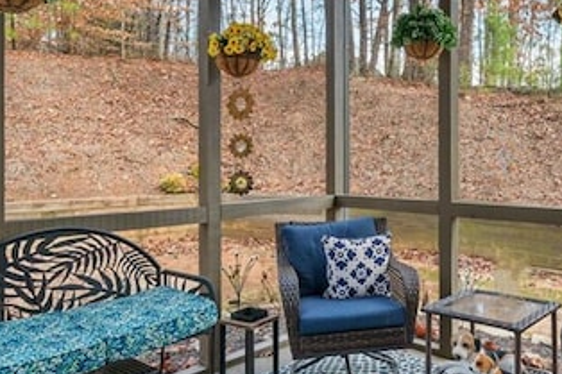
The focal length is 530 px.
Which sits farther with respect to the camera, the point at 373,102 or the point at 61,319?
the point at 373,102

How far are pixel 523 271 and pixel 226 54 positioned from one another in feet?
7.57

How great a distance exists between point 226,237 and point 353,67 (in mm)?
1701

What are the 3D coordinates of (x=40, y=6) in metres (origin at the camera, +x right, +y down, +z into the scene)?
(-1.17, -0.91, 2.81)

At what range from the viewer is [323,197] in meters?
4.28

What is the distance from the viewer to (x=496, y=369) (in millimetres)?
2975

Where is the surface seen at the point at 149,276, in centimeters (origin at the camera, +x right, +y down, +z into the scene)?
(-73, 50, 327)

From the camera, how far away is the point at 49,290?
2946 millimetres

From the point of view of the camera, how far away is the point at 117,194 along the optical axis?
321cm

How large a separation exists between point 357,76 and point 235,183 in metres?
1.36

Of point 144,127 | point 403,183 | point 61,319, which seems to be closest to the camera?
point 61,319

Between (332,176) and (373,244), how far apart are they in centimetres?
100

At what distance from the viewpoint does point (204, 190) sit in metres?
3.55

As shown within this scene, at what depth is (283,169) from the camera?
160 inches

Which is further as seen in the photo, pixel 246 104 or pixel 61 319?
pixel 246 104

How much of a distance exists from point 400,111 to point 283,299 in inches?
66.7

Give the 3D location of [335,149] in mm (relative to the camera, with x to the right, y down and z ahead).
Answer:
(457, -311, 4317)

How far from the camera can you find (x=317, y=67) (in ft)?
13.9

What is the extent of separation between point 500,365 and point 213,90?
2.46m

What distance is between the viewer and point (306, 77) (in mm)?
4176

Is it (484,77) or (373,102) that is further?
(373,102)

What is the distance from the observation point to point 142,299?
3.01 metres

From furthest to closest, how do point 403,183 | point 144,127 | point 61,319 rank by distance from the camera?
1. point 403,183
2. point 144,127
3. point 61,319
